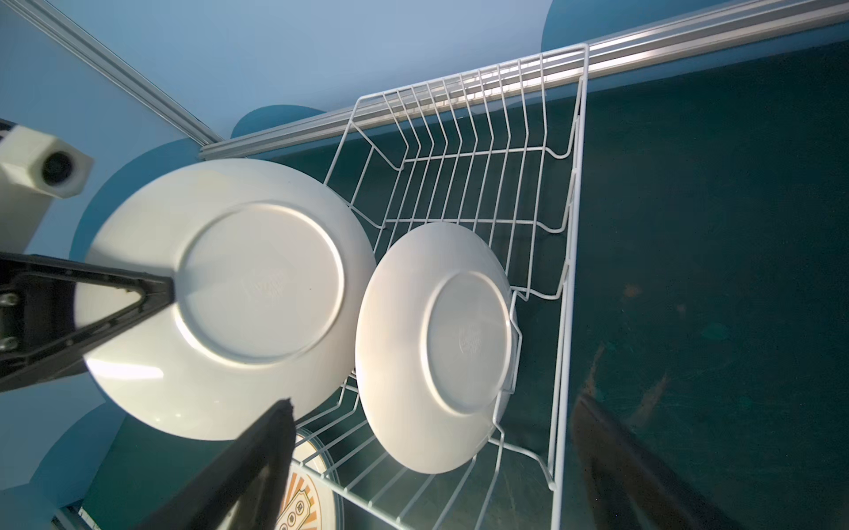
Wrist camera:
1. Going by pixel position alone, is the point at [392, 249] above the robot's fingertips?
yes
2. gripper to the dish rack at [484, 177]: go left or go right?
right
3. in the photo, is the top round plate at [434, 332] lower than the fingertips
no
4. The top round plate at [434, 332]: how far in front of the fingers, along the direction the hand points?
11 cm
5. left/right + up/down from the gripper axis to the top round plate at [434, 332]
right by 1 cm, down by 7 cm
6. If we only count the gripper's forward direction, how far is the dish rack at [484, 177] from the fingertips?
37 cm
